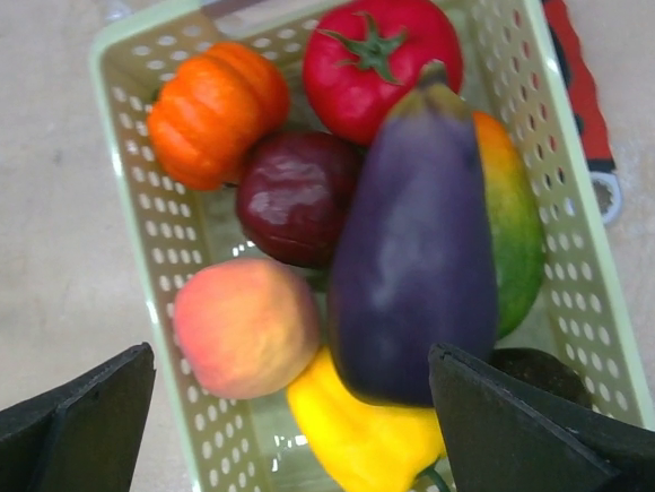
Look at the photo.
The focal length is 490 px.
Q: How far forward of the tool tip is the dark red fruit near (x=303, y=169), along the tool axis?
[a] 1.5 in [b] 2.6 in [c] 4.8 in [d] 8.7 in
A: c
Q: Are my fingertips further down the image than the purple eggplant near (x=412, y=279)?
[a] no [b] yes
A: b
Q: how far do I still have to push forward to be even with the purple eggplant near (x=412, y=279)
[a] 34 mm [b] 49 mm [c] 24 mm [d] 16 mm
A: b
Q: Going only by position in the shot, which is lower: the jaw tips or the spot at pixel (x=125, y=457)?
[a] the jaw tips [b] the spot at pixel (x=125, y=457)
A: b
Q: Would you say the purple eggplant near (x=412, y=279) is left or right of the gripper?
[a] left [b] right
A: b
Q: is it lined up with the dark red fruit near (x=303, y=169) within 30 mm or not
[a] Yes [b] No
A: a
